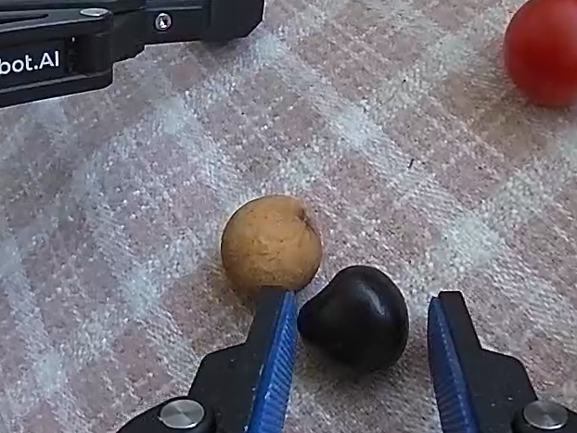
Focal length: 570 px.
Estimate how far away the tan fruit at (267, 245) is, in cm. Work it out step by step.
Real span ≈ 2.4 cm
Edges: (221, 255), (320, 235)
Span in the image = √((320 − 221)² + (255 − 235)²) = 101 px
Distance from the camera = focal length × real span ÷ span in the image = 570 × 2.4 ÷ 101 = 13.5 cm
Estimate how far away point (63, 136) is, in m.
0.191
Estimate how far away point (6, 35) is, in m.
0.108
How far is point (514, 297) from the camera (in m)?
0.134
